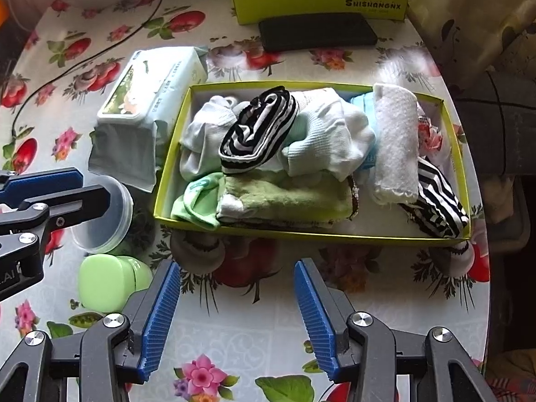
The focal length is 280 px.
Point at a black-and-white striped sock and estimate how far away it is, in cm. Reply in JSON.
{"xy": [259, 132], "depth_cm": 20.7}
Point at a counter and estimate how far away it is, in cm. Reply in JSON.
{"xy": [236, 348], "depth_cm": 21.5}
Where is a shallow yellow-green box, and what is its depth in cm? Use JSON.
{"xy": [454, 148], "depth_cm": 21.2}
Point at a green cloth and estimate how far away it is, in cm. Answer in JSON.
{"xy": [281, 198], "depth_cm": 20.5}
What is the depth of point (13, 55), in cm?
51.1
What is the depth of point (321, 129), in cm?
20.0
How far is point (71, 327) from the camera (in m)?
0.247
